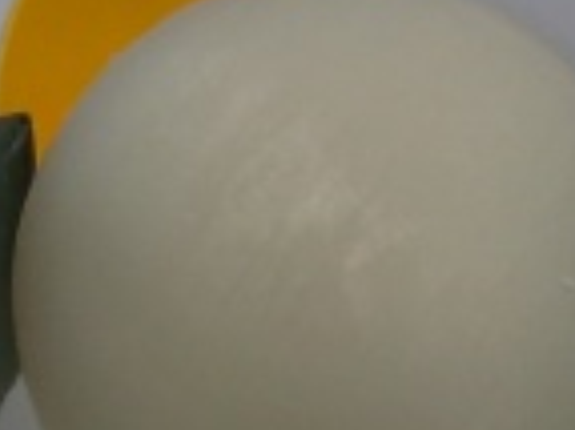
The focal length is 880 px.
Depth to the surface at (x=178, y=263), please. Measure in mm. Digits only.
74
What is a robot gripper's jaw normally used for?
It is used for grasping and holding objects.
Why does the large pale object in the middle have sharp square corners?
It doesn't have square corners; its visible edge is smoothly curved.
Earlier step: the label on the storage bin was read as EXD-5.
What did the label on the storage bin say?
It said EXD-5.
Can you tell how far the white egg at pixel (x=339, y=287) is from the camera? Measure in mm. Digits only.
73
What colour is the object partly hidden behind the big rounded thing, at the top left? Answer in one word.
Orange
